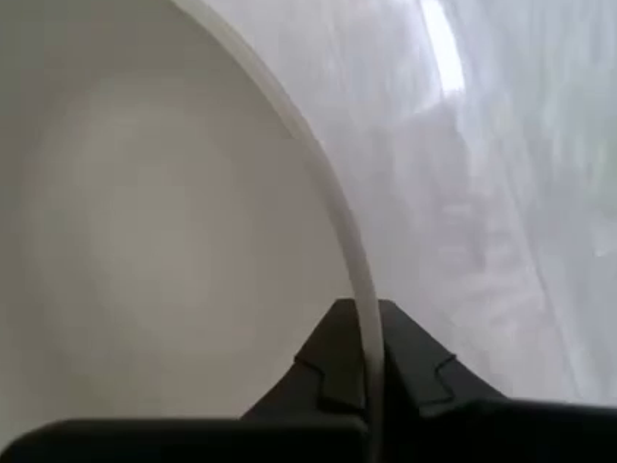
<question>How far back from the lens is point 5,199? Tell me briefly.</question>
<answer>From the lens, point 5,199 is about 5.7 in away.</answer>
<question>What's the range from the camera to point 416,30? Tell me briefly.</question>
<answer>The camera's distance to point 416,30 comes out to 7.5 in.</answer>
<question>Give me the range from the camera to point 516,144. Tell me briefly.</question>
<answer>In camera coordinates, point 516,144 has a depth of 7.5 in.</answer>
<question>Distance of point 334,46 from the lens? Tell me briefly.</question>
<answer>The depth at point 334,46 is 7.6 in.</answer>
<question>From point 75,460, how far is point 27,409? Tell me briefly.</question>
<answer>Straight-line distance, point 75,460 to point 27,409: 5.2 in.</answer>
<question>Please determine how far apart point 516,144 and point 427,283 are. Tell me briefly.</question>
<answer>distance from point 516,144 to point 427,283 is roughly 2.6 in</answer>
